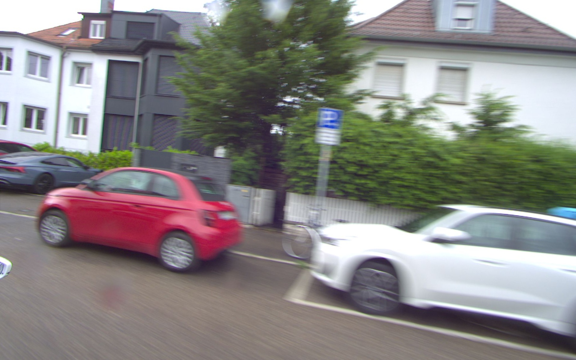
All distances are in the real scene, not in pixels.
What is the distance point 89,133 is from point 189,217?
58.3 ft

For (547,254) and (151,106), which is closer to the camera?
(547,254)

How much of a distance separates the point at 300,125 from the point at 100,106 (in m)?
15.7

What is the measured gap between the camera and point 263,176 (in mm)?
11109

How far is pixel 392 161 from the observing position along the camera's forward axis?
7.80 meters

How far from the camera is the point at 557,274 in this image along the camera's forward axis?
3.58 metres

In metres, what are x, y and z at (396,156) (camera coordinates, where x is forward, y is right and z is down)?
(7.78, 2.83, -0.79)

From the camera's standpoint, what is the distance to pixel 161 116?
1625cm

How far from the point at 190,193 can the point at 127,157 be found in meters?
11.8

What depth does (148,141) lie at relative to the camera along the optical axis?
16258 mm

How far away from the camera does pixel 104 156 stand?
48.2 ft

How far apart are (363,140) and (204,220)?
16.1ft

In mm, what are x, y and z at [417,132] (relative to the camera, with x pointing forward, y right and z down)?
(8310, 3590, -1500)

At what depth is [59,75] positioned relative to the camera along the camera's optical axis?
18440 millimetres

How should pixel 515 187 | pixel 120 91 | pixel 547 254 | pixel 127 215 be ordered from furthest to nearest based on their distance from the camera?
1. pixel 120 91
2. pixel 515 187
3. pixel 127 215
4. pixel 547 254

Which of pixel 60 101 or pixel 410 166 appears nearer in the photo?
pixel 410 166

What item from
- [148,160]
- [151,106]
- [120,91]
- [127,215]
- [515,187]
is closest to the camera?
[127,215]

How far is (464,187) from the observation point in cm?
751

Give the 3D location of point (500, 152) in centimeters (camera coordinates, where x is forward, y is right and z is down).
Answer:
(731, 521, -85)

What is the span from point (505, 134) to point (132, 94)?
61.5ft

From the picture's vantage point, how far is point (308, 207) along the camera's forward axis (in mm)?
8625

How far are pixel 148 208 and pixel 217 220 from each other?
108 centimetres

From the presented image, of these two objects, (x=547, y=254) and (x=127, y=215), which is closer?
(x=547, y=254)
